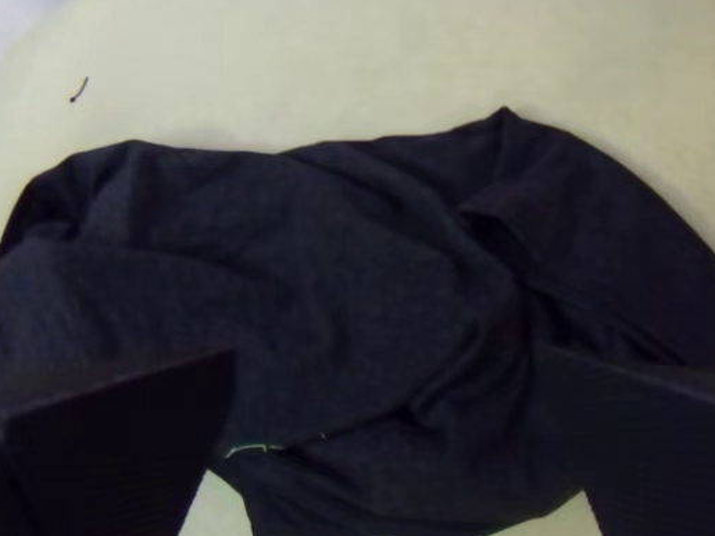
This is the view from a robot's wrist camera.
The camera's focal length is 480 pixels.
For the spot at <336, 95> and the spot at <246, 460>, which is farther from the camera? The spot at <336, 95>
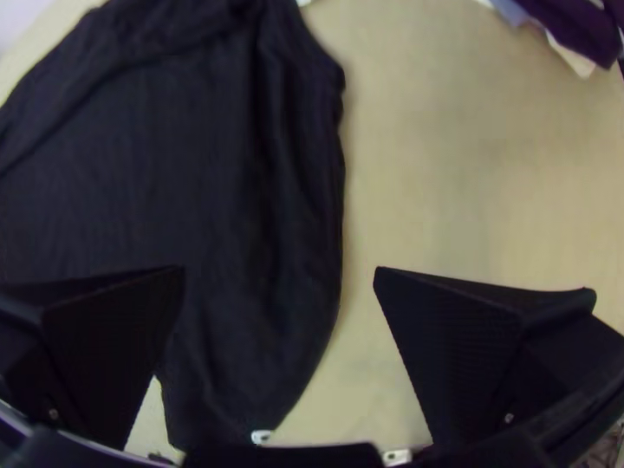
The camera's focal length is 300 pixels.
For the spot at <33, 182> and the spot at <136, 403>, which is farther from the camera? The spot at <33, 182>
